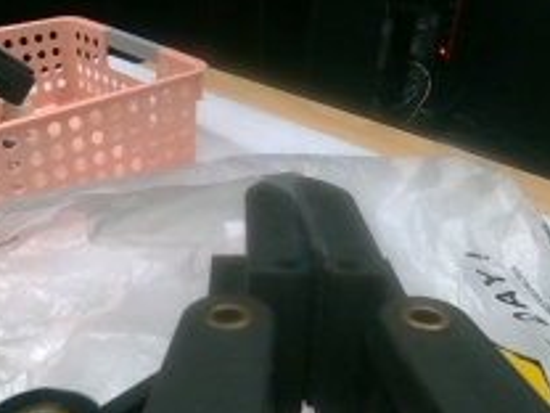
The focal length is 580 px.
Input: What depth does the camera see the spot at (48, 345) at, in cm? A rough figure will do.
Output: 27 cm
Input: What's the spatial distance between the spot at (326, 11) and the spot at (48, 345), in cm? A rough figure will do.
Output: 170 cm
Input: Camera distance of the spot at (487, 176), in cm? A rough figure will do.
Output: 36 cm
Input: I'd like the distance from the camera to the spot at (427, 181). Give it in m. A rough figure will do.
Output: 0.36 m
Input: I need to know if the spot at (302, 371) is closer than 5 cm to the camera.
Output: No
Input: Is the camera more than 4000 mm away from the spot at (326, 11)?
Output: No
